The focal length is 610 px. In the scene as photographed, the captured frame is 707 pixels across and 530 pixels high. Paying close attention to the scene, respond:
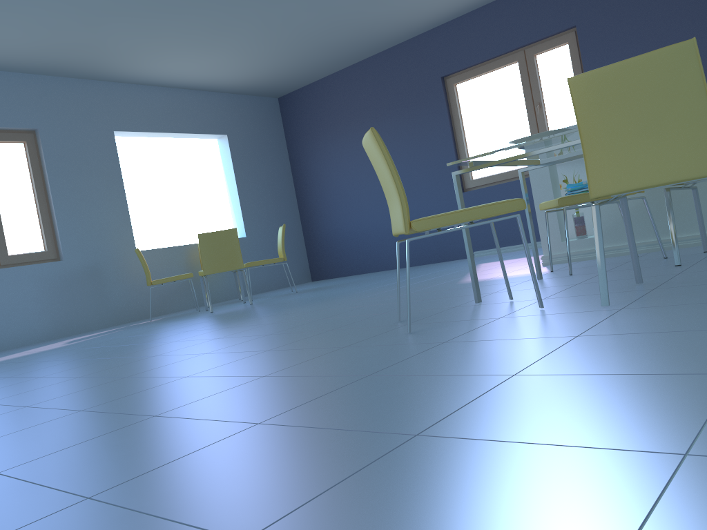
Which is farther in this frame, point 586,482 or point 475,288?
point 475,288

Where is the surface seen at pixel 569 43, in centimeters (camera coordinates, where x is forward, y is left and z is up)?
(572, -202, 207)

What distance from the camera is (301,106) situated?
794 cm

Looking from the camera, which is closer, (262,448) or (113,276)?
(262,448)

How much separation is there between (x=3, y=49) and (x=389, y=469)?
222 inches

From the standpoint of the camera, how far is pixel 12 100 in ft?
18.5

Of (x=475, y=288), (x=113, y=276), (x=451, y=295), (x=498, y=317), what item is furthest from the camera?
(x=113, y=276)

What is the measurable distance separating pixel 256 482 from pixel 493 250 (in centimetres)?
580

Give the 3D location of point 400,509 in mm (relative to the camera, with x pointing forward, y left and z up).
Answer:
(713, -54, -285)

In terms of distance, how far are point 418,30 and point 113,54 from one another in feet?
10.1

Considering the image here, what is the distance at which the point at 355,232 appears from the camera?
764cm

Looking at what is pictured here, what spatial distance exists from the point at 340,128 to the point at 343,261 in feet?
5.47

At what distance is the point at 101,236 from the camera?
240 inches

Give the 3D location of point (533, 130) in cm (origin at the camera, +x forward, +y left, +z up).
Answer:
(605, -178, 133)

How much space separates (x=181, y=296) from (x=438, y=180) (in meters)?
3.10

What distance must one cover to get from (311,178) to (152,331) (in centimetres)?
407

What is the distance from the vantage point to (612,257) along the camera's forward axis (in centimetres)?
354

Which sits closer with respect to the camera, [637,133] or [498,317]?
[637,133]

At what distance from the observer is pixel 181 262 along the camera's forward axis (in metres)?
6.76

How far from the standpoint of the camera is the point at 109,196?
20.4 feet

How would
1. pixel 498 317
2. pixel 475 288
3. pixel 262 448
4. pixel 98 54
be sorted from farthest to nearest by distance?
pixel 98 54
pixel 475 288
pixel 498 317
pixel 262 448

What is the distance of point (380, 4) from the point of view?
5652mm

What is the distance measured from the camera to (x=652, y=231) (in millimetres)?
3395
